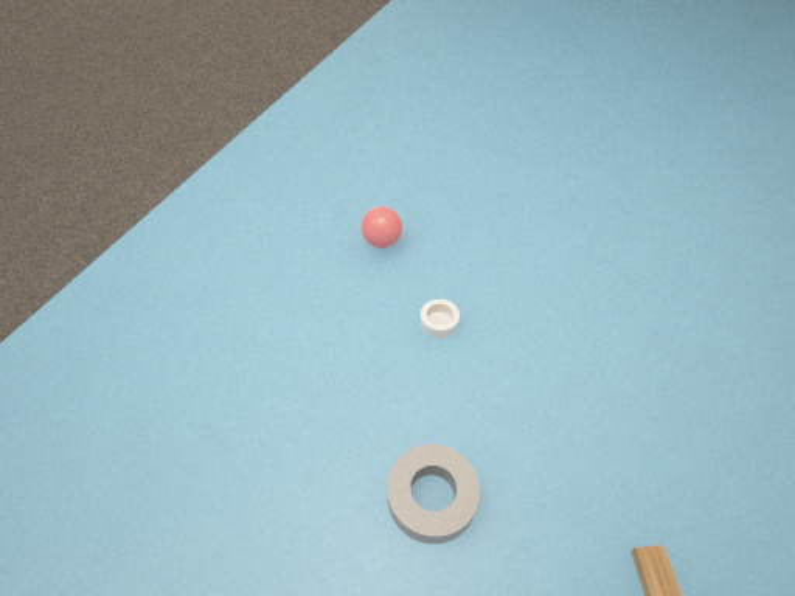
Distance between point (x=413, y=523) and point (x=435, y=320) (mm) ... 178
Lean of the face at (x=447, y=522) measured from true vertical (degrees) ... 90
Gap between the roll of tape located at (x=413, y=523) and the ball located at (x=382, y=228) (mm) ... 201
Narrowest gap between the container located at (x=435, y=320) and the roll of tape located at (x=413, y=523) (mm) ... 103
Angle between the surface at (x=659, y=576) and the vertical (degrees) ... 90
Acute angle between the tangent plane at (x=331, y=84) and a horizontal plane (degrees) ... 0
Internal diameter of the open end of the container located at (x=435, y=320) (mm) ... 23
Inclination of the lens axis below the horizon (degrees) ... 52
